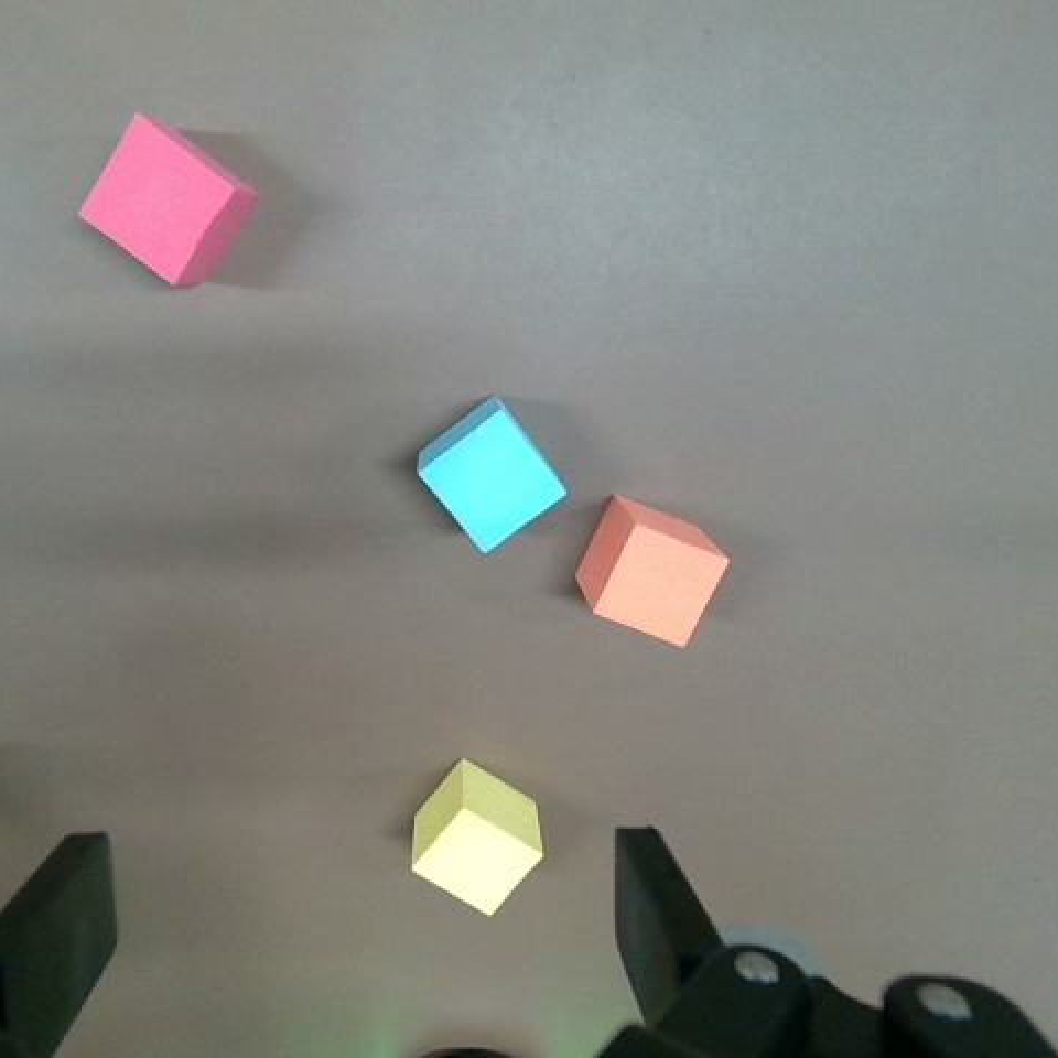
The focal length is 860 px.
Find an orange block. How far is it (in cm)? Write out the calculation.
Location: (649, 571)
Opposite edges: (591, 544), (709, 600)
Size in the image = √((709 - 591)² + (600 - 544)²) = 131 px
Actual size ≈ 7.6 cm
Distance from the camera = focal length · actual size / size in the image = 860 · 7.6 / 131 = 49.9 cm
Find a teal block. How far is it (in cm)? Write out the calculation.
Location: (483, 468)
Opposite edges: (446, 507), (532, 442)
Size in the image = √((532 - 446)² + (507 - 442)²) = 108 px
Actual size ≈ 5.9 cm
Distance from the camera = focal length · actual size / size in the image = 860 · 5.9 / 108 = 47.0 cm
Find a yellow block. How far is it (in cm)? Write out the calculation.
Location: (477, 847)
Opposite edges: (424, 806), (530, 870)
Size in the image = √((530 - 424)² + (870 - 806)²) = 124 px
Actual size ≈ 8.2 cm
Distance from the camera = focal length · actual size / size in the image = 860 · 8.2 / 124 = 56.9 cm
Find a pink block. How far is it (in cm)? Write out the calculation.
Location: (164, 199)
Opposite edges: (132, 255), (202, 150)
Size in the image = √((202 - 132)² + (255 - 150)²) = 126 px
Actual size ≈ 6.4 cm
Distance from the camera = focal length · actual size / size in the image = 860 · 6.4 / 126 = 43.7 cm
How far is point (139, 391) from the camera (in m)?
0.52
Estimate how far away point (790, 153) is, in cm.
47.0
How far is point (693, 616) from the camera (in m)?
0.49
